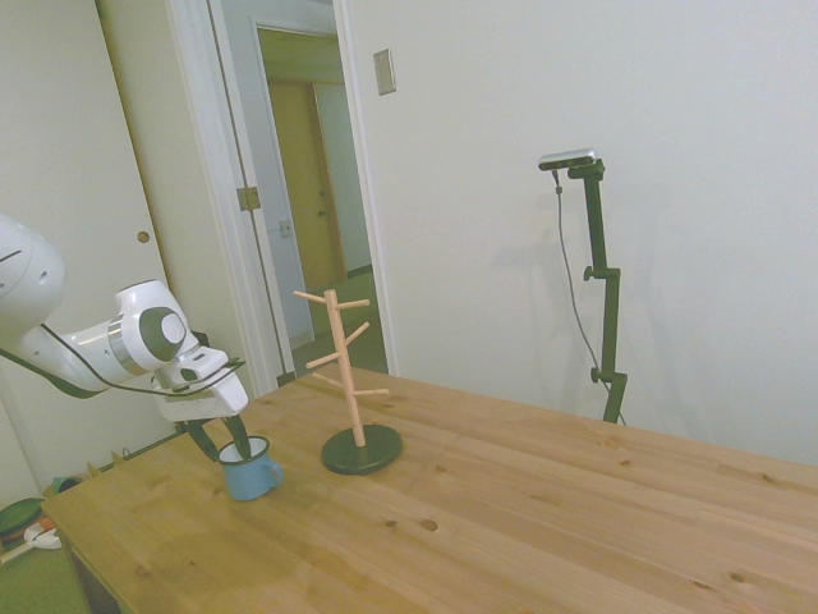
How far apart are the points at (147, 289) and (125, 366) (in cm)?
13.3
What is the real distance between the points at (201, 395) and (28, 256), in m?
0.390
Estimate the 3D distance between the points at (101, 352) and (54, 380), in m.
0.073
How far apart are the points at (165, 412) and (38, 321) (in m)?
0.393
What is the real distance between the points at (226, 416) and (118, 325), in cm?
23.2
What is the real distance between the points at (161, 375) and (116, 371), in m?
0.103
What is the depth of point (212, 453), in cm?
93.4
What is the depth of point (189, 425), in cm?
91.3
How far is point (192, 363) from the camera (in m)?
0.821
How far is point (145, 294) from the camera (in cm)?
78.6
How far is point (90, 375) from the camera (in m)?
0.720
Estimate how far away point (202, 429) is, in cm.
92.5
